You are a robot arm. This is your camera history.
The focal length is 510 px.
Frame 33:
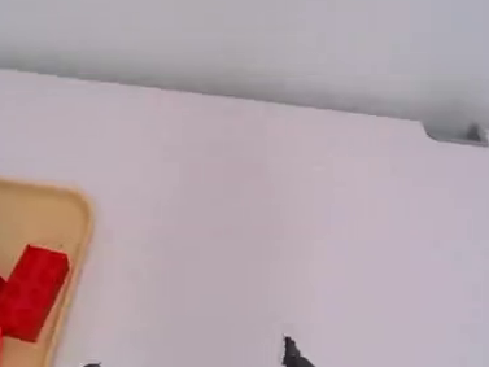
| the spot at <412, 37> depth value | 537 mm. |
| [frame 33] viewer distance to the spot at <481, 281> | 428 mm. |
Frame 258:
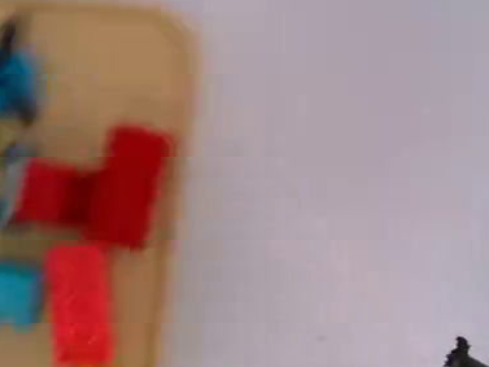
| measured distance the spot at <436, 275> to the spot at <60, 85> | 237 mm. |
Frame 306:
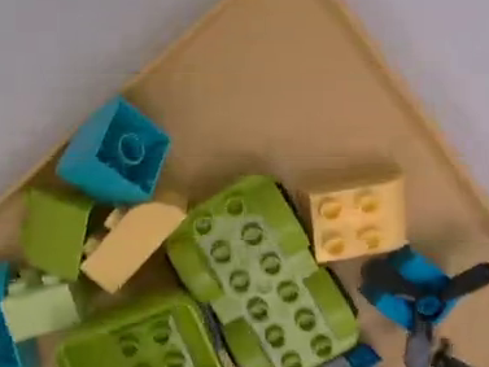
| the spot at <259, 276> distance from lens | 225 mm. |
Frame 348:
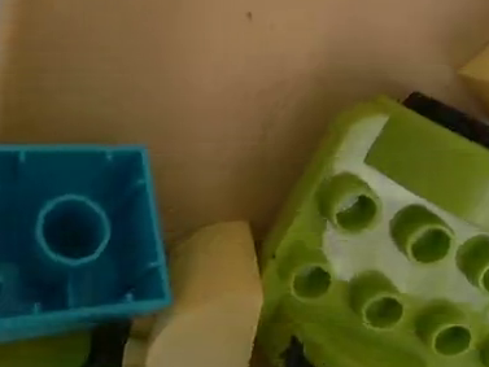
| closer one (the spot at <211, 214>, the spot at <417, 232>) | The spot at <417, 232>. |
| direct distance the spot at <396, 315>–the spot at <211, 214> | 46 mm. |
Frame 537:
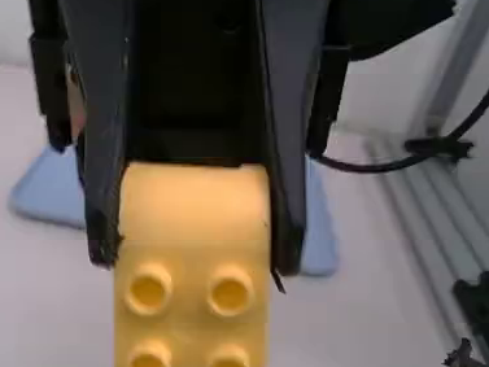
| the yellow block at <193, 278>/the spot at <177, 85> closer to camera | The yellow block at <193, 278>. |
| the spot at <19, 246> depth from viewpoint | 503 mm. |
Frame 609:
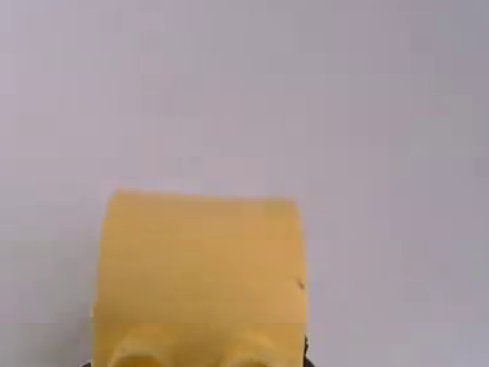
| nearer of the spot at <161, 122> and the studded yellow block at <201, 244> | The studded yellow block at <201, 244>. |
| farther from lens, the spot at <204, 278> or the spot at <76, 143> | The spot at <76, 143>. |
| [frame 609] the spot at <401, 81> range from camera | 262 mm. |
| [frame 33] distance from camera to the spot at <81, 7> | 514 mm. |
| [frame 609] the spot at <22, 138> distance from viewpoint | 212 mm. |
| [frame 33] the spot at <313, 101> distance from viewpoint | 591 mm. |
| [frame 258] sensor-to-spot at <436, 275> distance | 288 mm. |
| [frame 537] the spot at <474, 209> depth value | 750 mm. |
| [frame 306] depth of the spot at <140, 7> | 226 mm. |
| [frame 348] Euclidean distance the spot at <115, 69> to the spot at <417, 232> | 69 mm. |
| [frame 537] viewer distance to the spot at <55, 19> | 155 mm. |
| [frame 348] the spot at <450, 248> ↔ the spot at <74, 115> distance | 81 mm. |
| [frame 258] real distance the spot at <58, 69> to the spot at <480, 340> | 280 mm. |
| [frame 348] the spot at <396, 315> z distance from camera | 100 mm. |
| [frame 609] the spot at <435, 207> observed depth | 255 mm. |
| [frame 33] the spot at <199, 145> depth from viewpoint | 493 mm. |
